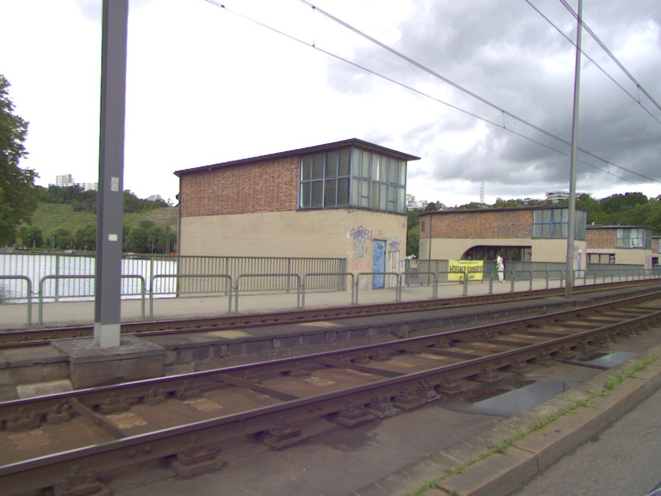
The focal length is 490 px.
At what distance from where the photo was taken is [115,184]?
539 cm

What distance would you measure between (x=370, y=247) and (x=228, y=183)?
8.21 m

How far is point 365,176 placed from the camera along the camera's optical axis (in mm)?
19407

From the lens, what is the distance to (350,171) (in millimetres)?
18793

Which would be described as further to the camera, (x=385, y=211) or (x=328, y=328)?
(x=385, y=211)

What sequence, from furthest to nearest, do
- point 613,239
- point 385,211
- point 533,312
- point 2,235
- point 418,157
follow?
1. point 613,239
2. point 2,235
3. point 418,157
4. point 385,211
5. point 533,312

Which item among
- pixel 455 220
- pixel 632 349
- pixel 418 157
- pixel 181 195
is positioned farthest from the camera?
pixel 455 220

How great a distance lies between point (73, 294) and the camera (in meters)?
11.7

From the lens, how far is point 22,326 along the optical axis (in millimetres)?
8244

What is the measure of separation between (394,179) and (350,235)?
12.2 feet

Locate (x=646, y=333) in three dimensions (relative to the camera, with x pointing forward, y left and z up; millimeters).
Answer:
(10023, -5893, -1549)

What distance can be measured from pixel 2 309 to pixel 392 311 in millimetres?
8396

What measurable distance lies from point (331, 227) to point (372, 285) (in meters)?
2.74

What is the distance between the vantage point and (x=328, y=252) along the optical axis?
1937 cm

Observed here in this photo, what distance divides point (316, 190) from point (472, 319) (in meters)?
10.8

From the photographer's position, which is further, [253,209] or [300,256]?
[253,209]

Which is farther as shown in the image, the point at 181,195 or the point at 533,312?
the point at 181,195

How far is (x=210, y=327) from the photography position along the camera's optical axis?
29.1ft

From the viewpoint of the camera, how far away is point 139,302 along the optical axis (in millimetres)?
12095

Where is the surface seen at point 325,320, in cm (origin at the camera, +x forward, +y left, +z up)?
(927, 10, -131)

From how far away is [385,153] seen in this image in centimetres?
2046

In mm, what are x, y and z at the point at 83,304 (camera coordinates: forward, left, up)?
(11056, 5900, -1313)

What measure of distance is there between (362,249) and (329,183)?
112 inches
